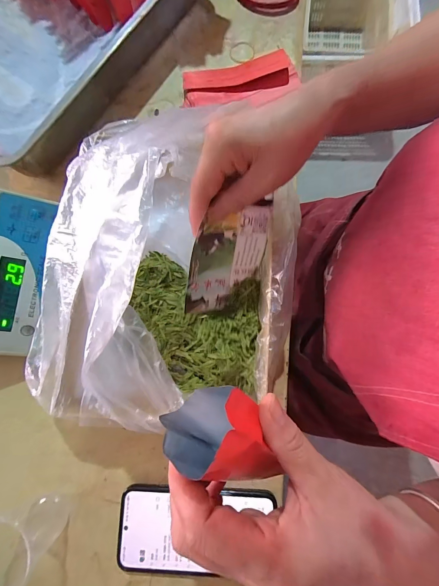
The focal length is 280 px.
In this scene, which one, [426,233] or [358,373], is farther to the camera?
[358,373]

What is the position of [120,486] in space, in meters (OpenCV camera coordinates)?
(-0.109, 0.213, 0.311)

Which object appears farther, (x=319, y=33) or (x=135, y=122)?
(x=319, y=33)

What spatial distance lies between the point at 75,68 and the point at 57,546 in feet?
2.018

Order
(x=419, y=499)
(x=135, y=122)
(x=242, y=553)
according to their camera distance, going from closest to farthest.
1. (x=242, y=553)
2. (x=419, y=499)
3. (x=135, y=122)

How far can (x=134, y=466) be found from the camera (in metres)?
0.314

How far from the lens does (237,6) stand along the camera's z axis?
0.442 metres

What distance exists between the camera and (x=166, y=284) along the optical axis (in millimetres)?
328

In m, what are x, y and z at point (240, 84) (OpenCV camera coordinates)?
(0.029, -0.287, 0.389)

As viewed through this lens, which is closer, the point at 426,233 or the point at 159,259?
the point at 426,233

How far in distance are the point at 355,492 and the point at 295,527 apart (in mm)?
46

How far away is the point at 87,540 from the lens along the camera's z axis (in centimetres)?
30.2

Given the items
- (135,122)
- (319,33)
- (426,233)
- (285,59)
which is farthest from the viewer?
(319,33)

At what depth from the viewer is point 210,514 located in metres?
0.149

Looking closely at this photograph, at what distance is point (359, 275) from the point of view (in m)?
0.257

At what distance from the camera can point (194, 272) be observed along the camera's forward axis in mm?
288

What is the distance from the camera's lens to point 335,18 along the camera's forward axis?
136.6cm

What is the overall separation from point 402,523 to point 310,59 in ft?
4.120

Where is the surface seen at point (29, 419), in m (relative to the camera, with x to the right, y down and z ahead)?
(-0.224, 0.149, 0.332)

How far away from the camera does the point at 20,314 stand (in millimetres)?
320

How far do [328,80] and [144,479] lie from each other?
0.417 meters

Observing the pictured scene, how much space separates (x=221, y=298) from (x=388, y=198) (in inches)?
7.45

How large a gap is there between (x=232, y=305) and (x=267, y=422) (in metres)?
0.169
